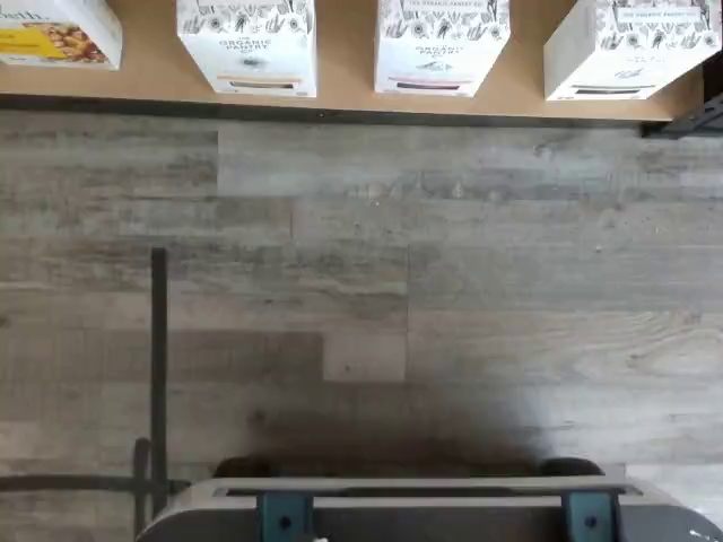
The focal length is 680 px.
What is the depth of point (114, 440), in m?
0.861
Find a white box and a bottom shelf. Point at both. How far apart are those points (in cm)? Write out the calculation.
White box: pixel (246, 45), depth ≈ 65.3 cm
Bottom shelf: pixel (346, 67), depth ≈ 81.1 cm
Gap in the image plane ≈ 9.4 cm
Depth gap = 81.1 - 65.3 = 15.8 cm
Straight-line distance = sqrt(gap in the image plane^2 + depth gap^2) = sqrt(9.4^2 + 15.8^2) = 18.4 cm
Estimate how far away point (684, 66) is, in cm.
68.9
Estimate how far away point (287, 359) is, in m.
0.870
